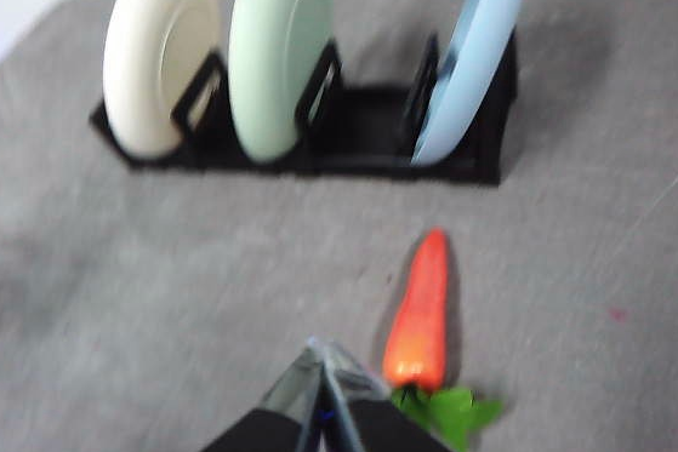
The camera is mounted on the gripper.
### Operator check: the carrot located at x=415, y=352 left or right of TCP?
right

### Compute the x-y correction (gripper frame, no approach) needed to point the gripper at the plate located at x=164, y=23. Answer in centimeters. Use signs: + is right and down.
[-13.2, -8.5]

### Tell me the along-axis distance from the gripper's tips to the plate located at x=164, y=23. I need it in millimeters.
382

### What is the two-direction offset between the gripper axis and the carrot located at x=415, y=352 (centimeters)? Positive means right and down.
[6.0, 11.5]

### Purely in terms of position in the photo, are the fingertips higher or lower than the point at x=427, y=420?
higher

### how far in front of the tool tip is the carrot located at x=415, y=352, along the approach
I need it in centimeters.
19.0

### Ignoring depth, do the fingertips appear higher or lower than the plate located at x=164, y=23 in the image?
lower

